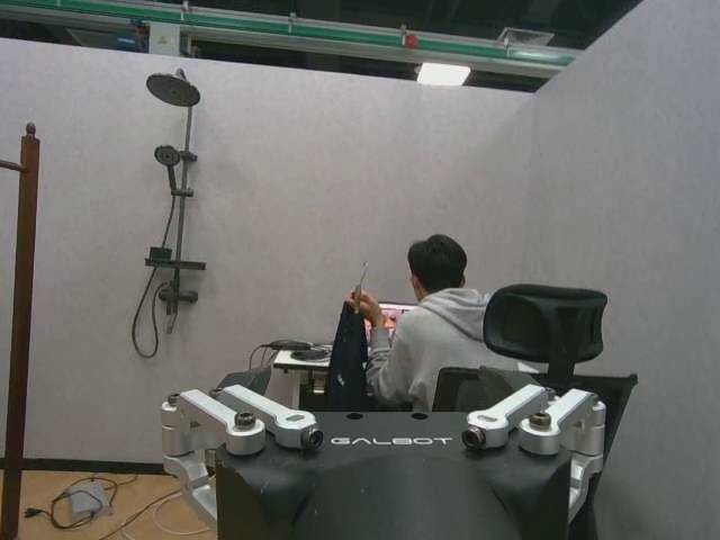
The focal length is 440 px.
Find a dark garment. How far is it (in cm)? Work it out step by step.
Location: (345, 383)
Edges: (331, 356), (367, 358)
Size in the image = √((367 − 331)² + (358 − 356)²) = 36 px
Physical size ≈ 11.9 cm
Depth = focal length × physical size / size in the image = 440 × 11.9 / 36 = 145.4 cm
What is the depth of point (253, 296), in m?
2.363
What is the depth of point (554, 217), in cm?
214.6
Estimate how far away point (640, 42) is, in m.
1.630
